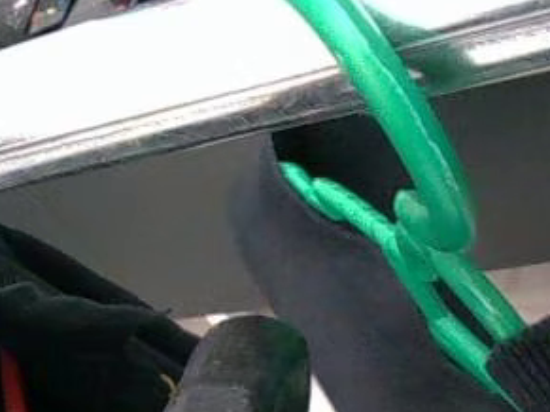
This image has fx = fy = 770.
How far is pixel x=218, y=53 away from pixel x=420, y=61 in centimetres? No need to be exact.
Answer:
Around 3 cm.
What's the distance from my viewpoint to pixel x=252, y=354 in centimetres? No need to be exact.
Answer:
Around 8 cm.
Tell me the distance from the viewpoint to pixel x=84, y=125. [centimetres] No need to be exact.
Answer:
Around 14 cm.
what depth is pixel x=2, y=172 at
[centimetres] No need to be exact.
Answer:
Around 15 cm.
